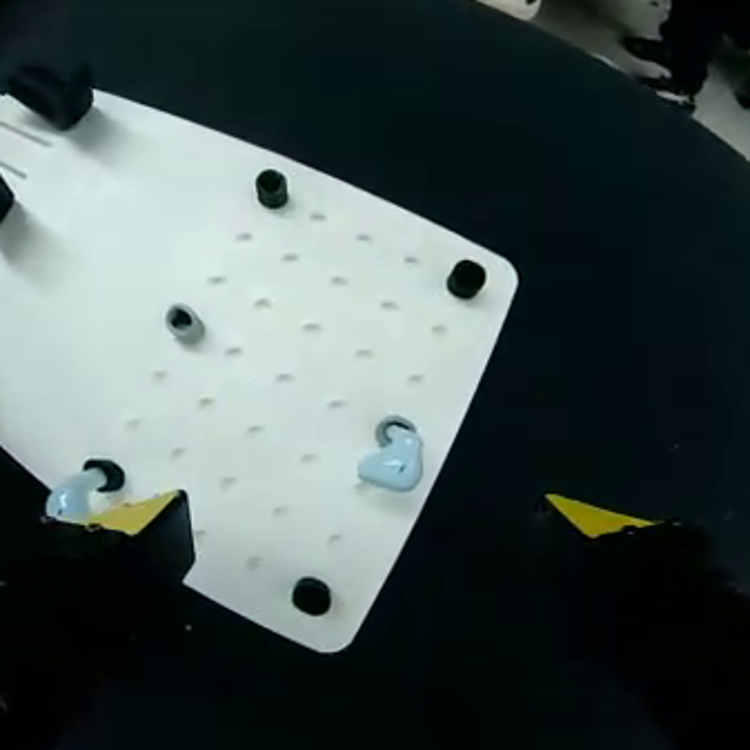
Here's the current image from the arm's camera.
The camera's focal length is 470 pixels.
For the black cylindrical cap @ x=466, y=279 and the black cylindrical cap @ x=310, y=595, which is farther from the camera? black cylindrical cap @ x=466, y=279
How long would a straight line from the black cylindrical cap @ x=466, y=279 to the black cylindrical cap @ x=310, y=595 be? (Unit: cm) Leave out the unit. 11.7
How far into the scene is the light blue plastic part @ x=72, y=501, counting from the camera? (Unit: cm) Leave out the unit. 10.9
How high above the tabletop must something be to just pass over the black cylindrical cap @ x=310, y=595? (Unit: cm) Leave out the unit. 1.8
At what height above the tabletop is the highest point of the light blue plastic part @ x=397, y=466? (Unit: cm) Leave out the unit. 4.1
